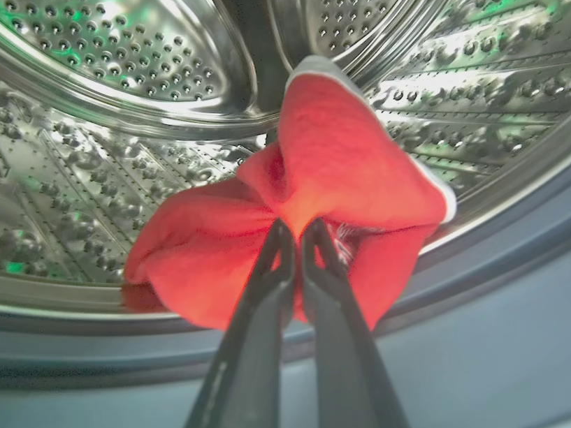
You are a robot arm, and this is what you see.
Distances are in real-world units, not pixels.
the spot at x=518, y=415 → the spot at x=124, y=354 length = 16 cm.
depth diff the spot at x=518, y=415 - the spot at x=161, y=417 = -2 cm.
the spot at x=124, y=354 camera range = 16 cm.
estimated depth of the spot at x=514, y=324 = 14 cm.
